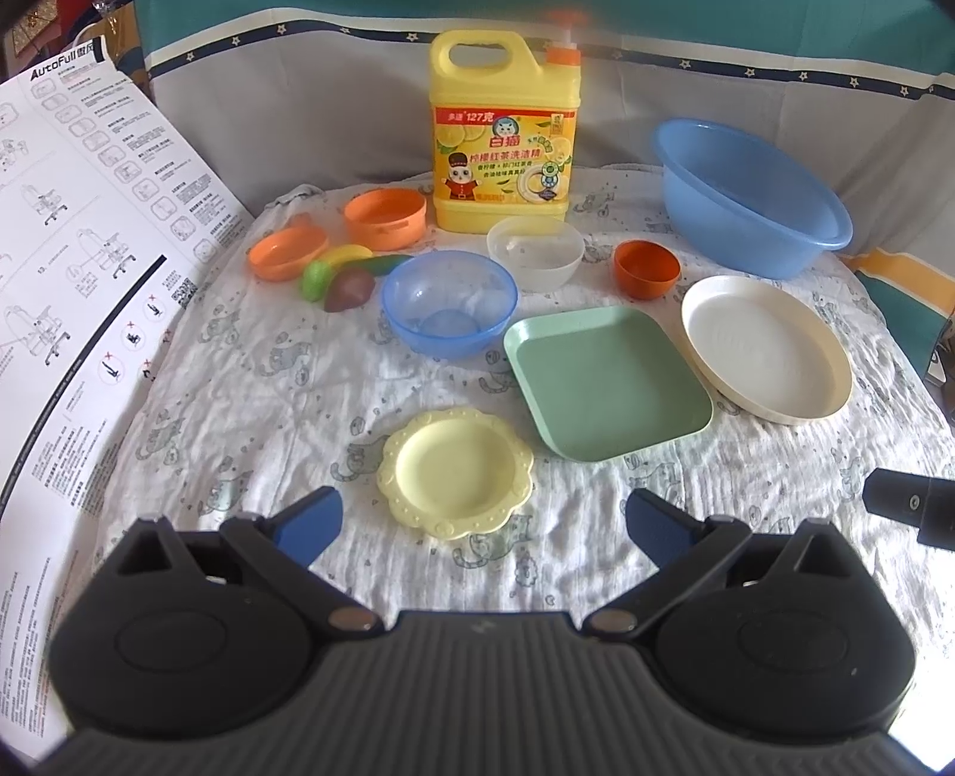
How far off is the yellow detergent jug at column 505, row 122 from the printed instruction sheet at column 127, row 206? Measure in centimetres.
47.0 centimetres
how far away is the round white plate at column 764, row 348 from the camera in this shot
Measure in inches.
14.2 inches
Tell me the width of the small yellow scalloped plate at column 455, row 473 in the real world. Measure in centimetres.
9.9 centimetres
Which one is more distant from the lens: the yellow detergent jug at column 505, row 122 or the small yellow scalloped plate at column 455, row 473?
the yellow detergent jug
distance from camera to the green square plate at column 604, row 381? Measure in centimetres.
33.5 centimetres
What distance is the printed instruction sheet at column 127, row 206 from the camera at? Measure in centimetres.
39.1 centimetres
